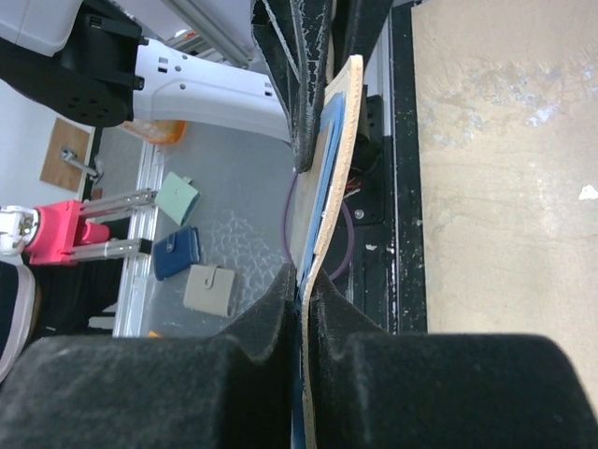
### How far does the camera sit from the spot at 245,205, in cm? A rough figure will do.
65 centimetres

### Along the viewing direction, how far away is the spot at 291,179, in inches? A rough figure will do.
24 inches

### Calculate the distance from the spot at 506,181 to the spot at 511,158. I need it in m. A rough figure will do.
0.03 metres

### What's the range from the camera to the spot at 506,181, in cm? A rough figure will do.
44 centimetres

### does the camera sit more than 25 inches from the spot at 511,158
no

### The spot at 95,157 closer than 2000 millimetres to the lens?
no

